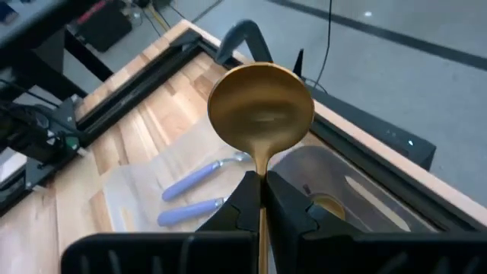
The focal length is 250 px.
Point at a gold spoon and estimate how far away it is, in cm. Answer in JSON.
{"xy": [261, 106], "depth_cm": 10.8}
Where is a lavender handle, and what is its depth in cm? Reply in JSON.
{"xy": [190, 181], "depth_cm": 33.5}
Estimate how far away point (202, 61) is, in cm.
49.3
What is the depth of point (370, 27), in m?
1.511
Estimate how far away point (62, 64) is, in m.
0.867
